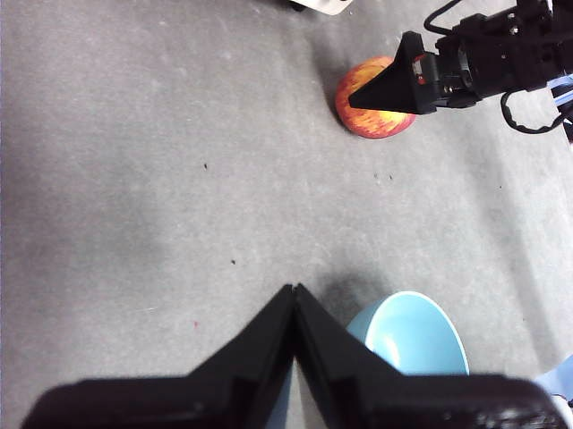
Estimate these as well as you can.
<question>Let me know the depth of the apple seen at x=372, y=112. I need it in cm. Return JSON.</question>
<answer>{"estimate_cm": 37.8}</answer>
<question>camera-to-surface at x=72, y=120 minus camera-to-surface at x=339, y=403, in cm? Return JSON.</question>
<answer>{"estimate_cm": 18.4}</answer>
<question>Give me the depth of the bowl seen at x=412, y=335. I need it in cm. Return JSON.</question>
<answer>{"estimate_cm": 34.9}</answer>
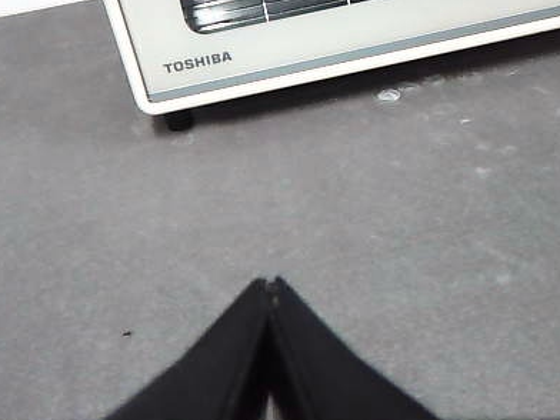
<question>Let me know the depth of the surface at x=382, y=199. I need it in cm. Return JSON.</question>
<answer>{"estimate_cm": 34.0}</answer>
<question>Give me the depth of the surface at x=356, y=310. I need it in cm. Return JSON.</question>
<answer>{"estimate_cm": 28.2}</answer>
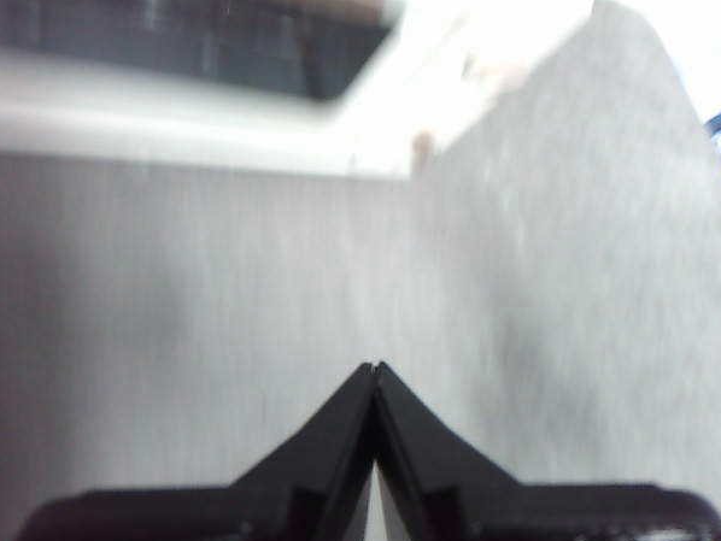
<question>Let me know the depth of the oven seen at x=183, y=39. I need it in cm. Return JSON.</question>
<answer>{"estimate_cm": 26.2}</answer>
<question>Give me the depth of the surface at x=281, y=406. I need it in cm. Return JSON.</question>
<answer>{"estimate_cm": 34.6}</answer>
